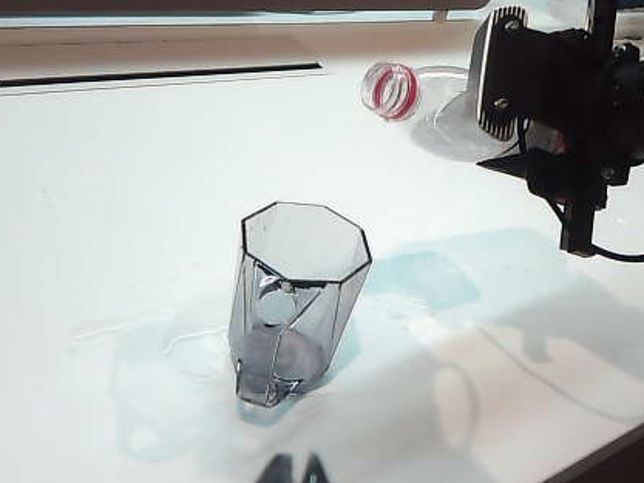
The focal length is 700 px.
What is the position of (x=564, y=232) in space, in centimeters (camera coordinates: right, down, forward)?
(15.2, -0.6, 43.1)

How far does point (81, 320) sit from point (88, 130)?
24.7 centimetres

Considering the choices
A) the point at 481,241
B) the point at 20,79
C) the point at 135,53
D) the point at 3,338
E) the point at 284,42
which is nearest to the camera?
the point at 3,338

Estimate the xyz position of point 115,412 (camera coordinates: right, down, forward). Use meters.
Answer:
(-0.120, 0.100, 0.426)

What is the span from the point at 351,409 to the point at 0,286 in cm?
24.9

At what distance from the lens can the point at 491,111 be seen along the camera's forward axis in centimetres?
39.6

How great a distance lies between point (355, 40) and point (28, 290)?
0.634 meters

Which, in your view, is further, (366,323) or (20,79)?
(20,79)

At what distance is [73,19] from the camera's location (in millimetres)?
839

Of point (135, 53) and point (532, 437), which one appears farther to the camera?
point (135, 53)

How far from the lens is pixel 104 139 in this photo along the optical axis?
25.76 inches

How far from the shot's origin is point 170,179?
2.049 ft

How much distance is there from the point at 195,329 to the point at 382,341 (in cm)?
13.3

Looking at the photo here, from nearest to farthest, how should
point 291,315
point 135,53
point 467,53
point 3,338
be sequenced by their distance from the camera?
point 291,315, point 3,338, point 135,53, point 467,53

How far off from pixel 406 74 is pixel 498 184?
35.9 cm

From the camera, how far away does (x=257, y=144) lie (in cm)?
70.2

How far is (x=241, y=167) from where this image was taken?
663 millimetres

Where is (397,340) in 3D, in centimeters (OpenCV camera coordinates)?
(5.6, 7.3, 51.7)

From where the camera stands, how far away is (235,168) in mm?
658

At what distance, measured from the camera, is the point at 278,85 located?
816 mm

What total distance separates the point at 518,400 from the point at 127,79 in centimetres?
52.2

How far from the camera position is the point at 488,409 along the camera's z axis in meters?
0.481

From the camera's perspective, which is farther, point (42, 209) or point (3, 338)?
point (42, 209)
